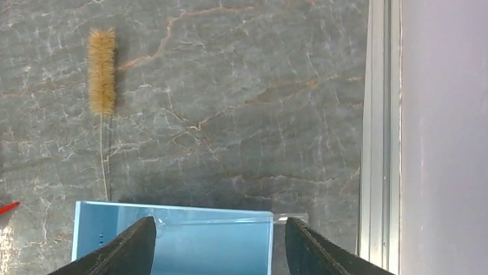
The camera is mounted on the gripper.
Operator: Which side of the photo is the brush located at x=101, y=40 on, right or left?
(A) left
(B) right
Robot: A
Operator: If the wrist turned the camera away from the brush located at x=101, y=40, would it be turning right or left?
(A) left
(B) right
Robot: B
